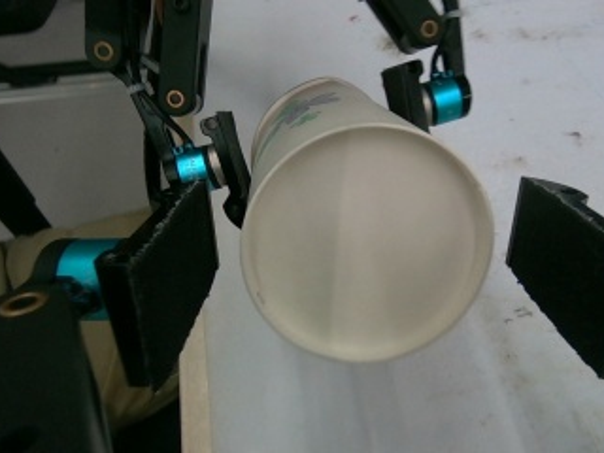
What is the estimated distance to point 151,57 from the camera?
0.12 metres

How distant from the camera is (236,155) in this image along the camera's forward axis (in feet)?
0.41

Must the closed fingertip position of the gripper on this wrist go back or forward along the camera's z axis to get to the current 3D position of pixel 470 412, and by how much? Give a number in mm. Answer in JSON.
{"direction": "forward", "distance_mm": 71}

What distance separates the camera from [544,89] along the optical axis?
11.73 inches

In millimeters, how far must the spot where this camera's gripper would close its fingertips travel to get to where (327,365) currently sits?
108

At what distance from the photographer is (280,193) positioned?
0.271ft

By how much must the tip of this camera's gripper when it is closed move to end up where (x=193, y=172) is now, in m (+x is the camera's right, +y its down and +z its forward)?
(-0.048, -0.022, 0.010)

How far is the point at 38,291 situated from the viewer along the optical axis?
0.233ft

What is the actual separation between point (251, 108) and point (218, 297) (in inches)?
5.91

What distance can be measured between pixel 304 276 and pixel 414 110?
7.2cm

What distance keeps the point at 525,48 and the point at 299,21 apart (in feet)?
0.64

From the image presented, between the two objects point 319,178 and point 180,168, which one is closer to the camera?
point 319,178

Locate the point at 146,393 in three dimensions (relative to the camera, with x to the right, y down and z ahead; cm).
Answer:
(-13.3, 14.3, 36.0)

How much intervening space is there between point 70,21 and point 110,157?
77.0cm

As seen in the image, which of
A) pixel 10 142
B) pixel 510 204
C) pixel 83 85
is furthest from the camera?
pixel 83 85

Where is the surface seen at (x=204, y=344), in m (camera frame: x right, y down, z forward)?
(-0.049, 0.060, 0.211)

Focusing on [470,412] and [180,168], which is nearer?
[180,168]

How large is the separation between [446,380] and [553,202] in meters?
0.14

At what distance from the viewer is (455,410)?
183 millimetres

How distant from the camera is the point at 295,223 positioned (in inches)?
3.35

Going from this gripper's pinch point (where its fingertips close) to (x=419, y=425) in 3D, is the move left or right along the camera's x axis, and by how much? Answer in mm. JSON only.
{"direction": "right", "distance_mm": 37}

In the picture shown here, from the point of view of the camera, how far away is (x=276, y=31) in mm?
361

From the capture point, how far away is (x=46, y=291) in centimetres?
7.1

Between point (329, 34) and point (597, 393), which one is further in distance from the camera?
point (329, 34)

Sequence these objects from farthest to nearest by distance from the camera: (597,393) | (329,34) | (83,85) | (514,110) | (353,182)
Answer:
(83,85) > (329,34) > (514,110) > (597,393) > (353,182)

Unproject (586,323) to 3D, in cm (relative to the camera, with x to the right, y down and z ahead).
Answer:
(5.4, 1.9, 7.4)

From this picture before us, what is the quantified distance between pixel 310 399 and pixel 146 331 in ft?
0.46
